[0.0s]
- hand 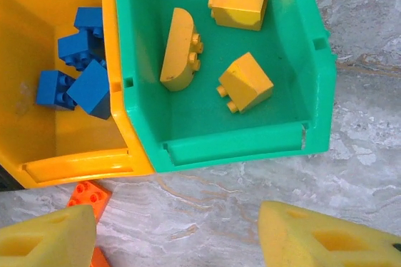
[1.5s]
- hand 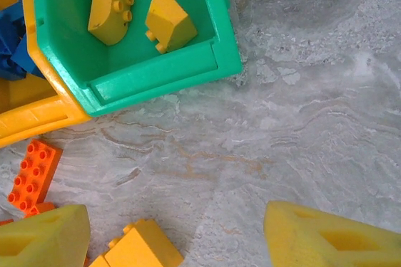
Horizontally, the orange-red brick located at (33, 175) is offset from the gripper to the left.
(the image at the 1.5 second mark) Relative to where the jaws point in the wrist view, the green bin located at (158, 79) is nine millimetres up.
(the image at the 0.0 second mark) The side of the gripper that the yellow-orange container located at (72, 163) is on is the left.
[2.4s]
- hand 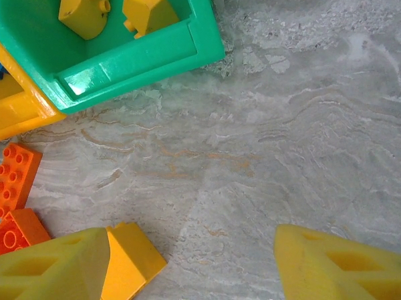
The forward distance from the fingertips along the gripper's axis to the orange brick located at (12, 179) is one hundred fifteen millimetres.
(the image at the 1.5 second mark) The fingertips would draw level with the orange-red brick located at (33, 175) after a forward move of one hundred thirty millimetres.
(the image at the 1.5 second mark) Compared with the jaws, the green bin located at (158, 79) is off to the left.
